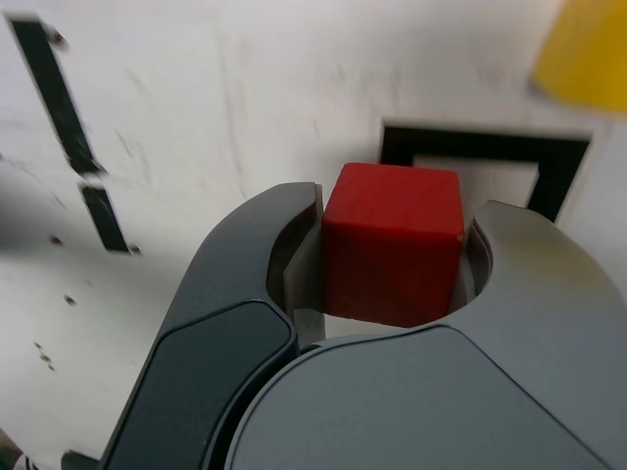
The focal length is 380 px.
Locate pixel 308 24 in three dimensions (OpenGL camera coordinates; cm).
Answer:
(-0.1, 9.3, -16.7)

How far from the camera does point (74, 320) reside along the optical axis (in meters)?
0.335

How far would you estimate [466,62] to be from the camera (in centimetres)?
16.5

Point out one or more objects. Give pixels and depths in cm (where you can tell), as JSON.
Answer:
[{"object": "yellow cube", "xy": [587, 50]}, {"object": "red cube", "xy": [394, 242], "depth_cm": 10.6}]

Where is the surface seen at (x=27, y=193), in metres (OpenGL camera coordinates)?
(-0.191, 0.029, -0.256)

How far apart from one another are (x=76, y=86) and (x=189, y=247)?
0.113 meters

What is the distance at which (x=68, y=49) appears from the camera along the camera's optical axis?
0.631 feet

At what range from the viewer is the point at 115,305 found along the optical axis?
0.313 meters

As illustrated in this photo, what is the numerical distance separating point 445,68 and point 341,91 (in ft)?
0.155

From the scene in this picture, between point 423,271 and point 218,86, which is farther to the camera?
point 218,86

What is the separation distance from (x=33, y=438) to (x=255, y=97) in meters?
0.591

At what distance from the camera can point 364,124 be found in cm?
19.0

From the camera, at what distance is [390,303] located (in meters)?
0.117

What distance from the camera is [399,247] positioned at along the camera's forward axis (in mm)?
106

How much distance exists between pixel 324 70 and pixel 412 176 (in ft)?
0.270

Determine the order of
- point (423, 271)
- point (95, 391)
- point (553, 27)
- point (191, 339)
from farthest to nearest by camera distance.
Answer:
point (95, 391)
point (553, 27)
point (423, 271)
point (191, 339)

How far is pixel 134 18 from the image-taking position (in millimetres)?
178

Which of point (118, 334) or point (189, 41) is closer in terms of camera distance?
point (189, 41)
